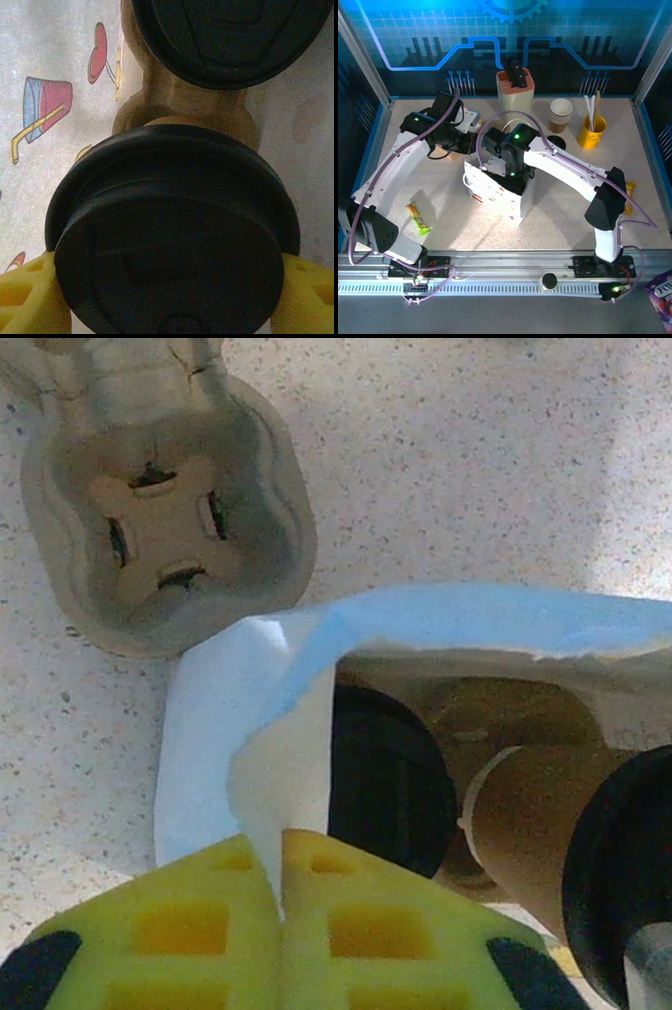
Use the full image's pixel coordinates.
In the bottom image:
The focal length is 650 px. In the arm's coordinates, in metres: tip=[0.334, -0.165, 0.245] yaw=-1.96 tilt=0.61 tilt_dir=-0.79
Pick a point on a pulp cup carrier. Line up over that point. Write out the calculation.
Pulp cup carrier: pixel (148, 431)
Going straight down, the gripper lands at: (160, 737)
Error right in the image: about -0.011 m
Error up in the image: about 0.125 m
Image right, in the arm's axes = (cos(yaw), sin(yaw)) = (cos(-1.96), sin(-1.96)) = (-0.379, -0.925)
Image up, in the arm's axes = (-sin(yaw), cos(yaw)) = (0.925, -0.379)
Move = error right * image right + error up * image up = -0.011 * (-0.379, -0.925) + 0.125 * (0.925, -0.379) = (0.120, -0.037) m
Target = tip + move = (0.334, -0.165) + (0.120, -0.037) = (0.454, -0.202) m
Distance to move = sqrt(0.120^2 + (-0.037)^2) = 0.126 m
Lined up already (within 0.02 m)? 0.126 >= 0.02, so no
